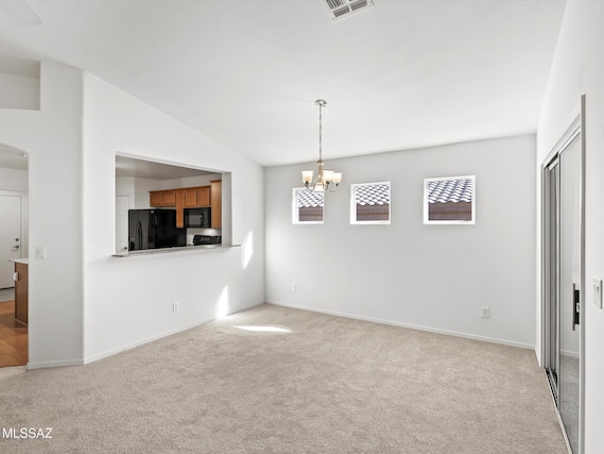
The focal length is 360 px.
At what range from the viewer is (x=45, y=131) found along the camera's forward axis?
3506 millimetres

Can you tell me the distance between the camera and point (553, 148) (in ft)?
8.71

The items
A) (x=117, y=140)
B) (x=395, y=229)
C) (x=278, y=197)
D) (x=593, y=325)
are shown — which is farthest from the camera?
(x=278, y=197)

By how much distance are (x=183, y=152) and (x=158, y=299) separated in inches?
75.0

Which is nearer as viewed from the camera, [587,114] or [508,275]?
[587,114]

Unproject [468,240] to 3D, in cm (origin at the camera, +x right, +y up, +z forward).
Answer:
(205, -17, 443)

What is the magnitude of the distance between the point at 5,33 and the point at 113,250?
215cm

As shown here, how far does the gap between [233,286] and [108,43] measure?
3.65 m

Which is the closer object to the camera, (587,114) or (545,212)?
(587,114)

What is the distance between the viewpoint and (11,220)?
7.21 m

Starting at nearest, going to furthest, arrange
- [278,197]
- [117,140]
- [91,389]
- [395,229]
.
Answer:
1. [91,389]
2. [117,140]
3. [395,229]
4. [278,197]

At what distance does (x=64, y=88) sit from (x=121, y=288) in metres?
2.15

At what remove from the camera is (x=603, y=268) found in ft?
4.77

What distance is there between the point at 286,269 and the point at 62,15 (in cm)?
438

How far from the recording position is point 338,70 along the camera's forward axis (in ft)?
10.1

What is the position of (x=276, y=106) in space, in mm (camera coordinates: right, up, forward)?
(-280, 1312, 3924)

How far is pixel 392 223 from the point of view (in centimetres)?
500

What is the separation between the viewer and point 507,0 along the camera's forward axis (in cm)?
215

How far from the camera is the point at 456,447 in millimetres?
2310

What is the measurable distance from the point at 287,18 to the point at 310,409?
2.87m

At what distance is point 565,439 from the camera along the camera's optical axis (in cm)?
238

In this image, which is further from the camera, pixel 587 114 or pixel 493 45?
pixel 493 45

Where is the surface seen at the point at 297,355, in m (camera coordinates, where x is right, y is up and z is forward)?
(-0.05, -1.39, 3.88)
